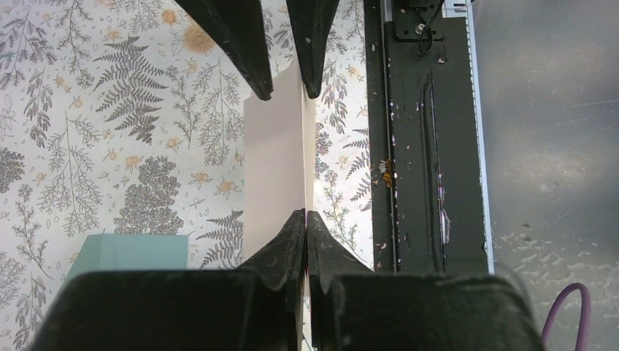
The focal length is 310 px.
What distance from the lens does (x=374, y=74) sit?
0.46 meters

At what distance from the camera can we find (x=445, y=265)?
41.4 cm

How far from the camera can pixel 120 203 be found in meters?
0.41

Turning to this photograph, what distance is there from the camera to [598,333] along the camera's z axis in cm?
41.3

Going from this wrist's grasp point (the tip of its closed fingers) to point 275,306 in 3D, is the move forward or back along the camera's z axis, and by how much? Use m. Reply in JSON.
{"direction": "back", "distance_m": 0.102}

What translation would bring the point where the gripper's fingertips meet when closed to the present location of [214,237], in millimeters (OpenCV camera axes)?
(-125, 58, 262)

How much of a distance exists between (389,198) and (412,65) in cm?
19.2

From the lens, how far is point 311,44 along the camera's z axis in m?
0.14

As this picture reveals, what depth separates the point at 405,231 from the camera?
42.0cm

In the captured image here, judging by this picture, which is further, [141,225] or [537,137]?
[537,137]

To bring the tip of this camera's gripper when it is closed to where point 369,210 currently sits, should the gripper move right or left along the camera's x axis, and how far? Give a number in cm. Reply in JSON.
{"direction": "right", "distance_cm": 8.1}

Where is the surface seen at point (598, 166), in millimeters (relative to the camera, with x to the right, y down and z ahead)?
(406, -18, 438)

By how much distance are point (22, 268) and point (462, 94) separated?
63.0 centimetres

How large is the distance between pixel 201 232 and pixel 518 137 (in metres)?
0.46

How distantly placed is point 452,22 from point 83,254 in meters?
0.60

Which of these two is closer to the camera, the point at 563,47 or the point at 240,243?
the point at 240,243

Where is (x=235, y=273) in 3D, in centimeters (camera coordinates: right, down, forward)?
(-0.8, 1.0, 3.4)

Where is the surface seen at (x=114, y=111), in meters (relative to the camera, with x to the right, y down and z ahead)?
(-0.268, -0.092, 0.425)

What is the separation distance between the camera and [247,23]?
0.492 feet

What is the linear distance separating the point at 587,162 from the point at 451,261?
0.24m

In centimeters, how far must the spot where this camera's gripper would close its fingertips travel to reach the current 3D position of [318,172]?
27.8

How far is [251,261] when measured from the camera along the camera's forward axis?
86 mm

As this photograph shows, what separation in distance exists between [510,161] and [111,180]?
0.55m

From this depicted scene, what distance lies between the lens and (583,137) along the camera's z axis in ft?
1.45
